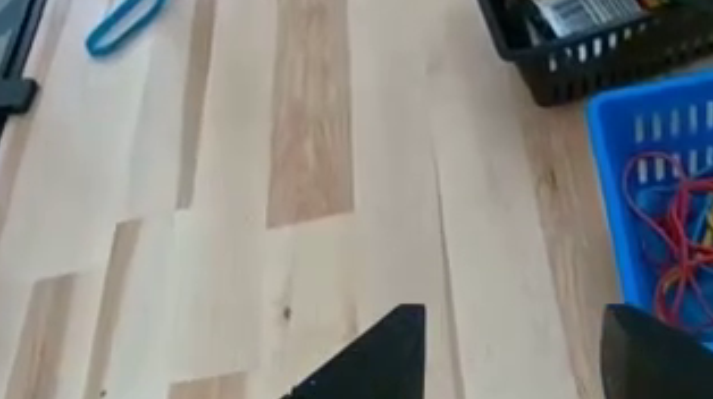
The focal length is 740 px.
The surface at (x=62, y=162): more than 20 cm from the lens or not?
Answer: yes
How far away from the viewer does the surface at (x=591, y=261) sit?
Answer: roughly 30.4 cm
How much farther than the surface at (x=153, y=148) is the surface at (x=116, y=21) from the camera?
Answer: roughly 8.3 cm
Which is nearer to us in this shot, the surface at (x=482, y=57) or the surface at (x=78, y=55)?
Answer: the surface at (x=482, y=57)
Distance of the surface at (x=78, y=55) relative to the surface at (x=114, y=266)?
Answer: roughly 18.9 cm
